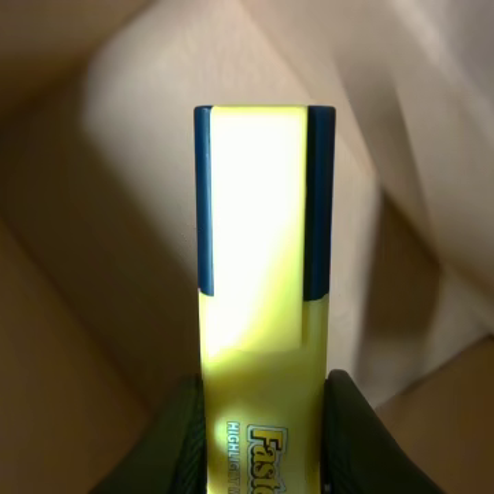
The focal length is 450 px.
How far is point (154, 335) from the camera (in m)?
0.181
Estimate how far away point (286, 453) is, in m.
0.076
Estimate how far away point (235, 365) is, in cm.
7.5
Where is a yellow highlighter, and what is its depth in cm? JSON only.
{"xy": [265, 144], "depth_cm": 6.6}
